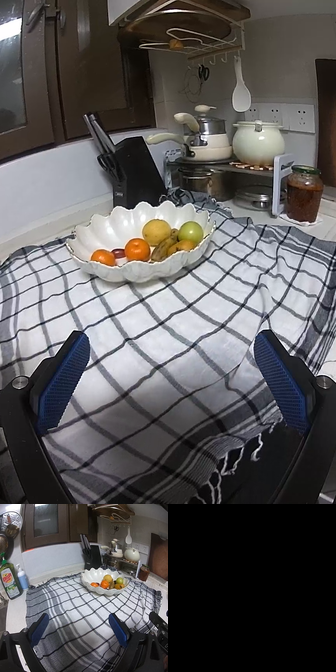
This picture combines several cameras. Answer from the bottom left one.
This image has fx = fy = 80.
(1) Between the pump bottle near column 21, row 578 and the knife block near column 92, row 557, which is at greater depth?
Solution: the knife block
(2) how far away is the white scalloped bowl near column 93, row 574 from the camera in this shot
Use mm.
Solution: 544 mm
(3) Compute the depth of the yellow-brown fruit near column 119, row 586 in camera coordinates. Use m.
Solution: 0.40 m
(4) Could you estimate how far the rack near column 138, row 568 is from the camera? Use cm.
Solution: 54 cm
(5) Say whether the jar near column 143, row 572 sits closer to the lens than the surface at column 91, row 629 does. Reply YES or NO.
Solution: NO
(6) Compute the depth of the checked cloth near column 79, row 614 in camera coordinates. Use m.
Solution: 0.30 m
